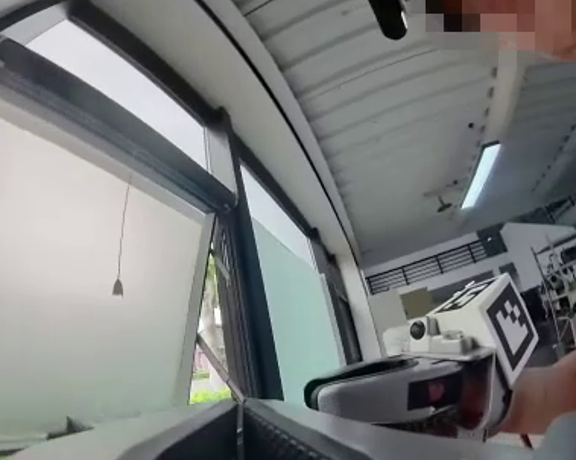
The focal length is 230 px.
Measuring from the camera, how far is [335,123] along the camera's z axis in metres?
1.93

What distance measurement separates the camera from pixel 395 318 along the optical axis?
273.0 centimetres

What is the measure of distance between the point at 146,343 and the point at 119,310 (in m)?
0.14

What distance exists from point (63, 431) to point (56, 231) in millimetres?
493

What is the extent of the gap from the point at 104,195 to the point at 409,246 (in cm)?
459.7

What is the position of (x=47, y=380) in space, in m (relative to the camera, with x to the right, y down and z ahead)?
(-0.532, 0.307, 0.262)

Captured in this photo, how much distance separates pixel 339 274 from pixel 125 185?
122.28 inches

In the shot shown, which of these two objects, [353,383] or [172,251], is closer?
[353,383]

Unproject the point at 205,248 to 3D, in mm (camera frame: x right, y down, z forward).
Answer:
(-299, 60, 808)

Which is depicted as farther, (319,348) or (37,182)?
(319,348)

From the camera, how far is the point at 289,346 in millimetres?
1102

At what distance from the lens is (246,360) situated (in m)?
0.58

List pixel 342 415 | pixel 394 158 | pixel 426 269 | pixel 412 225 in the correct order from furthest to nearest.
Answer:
1. pixel 426 269
2. pixel 412 225
3. pixel 394 158
4. pixel 342 415

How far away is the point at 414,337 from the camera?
19.1 centimetres

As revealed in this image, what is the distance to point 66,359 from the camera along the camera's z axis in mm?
319

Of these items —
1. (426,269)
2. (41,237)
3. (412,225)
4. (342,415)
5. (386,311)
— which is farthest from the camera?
(426,269)

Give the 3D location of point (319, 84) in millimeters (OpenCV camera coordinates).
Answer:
(251, -1041, 1608)

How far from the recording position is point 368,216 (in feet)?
10.77

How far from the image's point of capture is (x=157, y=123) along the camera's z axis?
3.035 feet

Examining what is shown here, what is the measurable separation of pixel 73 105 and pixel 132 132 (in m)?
0.16

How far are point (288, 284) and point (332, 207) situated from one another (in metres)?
1.27

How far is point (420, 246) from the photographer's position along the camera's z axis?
4118 millimetres
